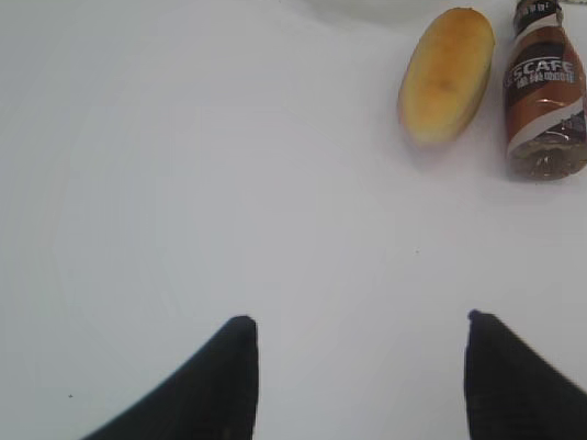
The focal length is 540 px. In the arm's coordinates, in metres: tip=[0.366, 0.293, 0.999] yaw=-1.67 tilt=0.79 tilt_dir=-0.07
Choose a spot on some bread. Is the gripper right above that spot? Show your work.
Bread: pixel (447, 76)
Where the gripper would land: (364, 420)
Error right in the picture: about 0.056 m
Error up in the picture: about 0.215 m
Picture right, in the arm's axes = (cos(yaw), sin(yaw)) = (cos(-1.67), sin(-1.67)) = (-0.099, -0.995)
Picture up, in the arm's axes = (-sin(yaw), cos(yaw)) = (0.995, -0.099)
Move = error right * picture right + error up * picture up = 0.056 * (-0.099, -0.995) + 0.215 * (0.995, -0.099) = (0.208, -0.077) m
Target = tip + move = (0.366, 0.293) + (0.208, -0.077) = (0.574, 0.216) m
Distance to move = sqrt(0.208^2 + (-0.077)^2) = 0.222 m
Lined up (within 0.02 m)? 0.222 >= 0.02, so no
